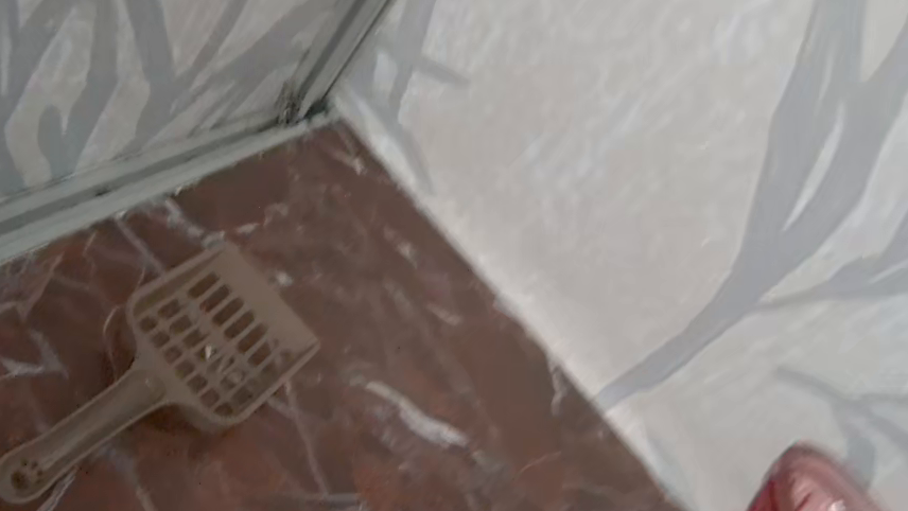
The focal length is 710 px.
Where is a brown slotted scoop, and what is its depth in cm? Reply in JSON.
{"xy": [225, 342], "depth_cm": 42.2}
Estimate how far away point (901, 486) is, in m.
0.589
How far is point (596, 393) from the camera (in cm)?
68.4
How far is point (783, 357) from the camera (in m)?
0.592
